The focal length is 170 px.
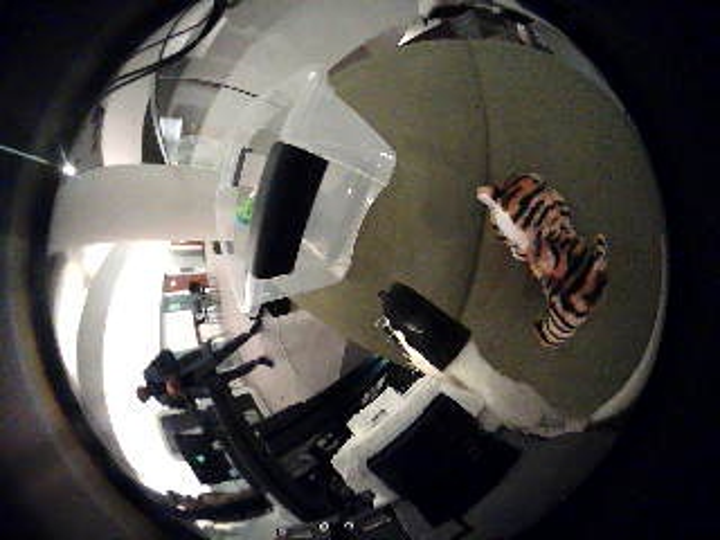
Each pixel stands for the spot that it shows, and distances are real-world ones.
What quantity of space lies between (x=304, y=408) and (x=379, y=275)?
26.2 centimetres

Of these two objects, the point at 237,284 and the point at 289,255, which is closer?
the point at 289,255

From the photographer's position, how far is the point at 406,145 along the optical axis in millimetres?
239

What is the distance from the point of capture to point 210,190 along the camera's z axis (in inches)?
32.64

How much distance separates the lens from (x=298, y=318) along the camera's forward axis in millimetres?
1309

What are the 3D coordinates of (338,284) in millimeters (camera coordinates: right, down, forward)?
(-40, 39, 350)

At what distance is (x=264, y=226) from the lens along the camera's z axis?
12.7 cm

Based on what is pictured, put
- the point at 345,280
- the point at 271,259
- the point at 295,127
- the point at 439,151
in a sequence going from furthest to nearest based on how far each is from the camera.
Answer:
1. the point at 345,280
2. the point at 439,151
3. the point at 271,259
4. the point at 295,127

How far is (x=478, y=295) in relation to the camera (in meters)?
0.195

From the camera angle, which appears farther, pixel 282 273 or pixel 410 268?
pixel 410 268

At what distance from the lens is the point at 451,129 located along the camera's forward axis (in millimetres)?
190

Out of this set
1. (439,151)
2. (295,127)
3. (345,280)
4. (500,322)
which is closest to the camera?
(295,127)

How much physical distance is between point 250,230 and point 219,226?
1.140 ft

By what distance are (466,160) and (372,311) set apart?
0.289 metres

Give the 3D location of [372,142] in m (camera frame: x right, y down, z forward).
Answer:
(0.018, -0.154, 0.182)

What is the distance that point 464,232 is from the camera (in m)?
0.202

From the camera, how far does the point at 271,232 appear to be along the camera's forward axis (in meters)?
0.132

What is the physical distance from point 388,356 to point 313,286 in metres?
0.188

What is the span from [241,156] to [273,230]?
46.1cm

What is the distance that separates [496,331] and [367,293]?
0.706 ft

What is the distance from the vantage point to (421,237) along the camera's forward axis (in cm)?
23.9

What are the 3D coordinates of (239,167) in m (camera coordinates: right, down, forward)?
(-0.348, -0.291, 0.388)

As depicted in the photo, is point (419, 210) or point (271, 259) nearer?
point (271, 259)
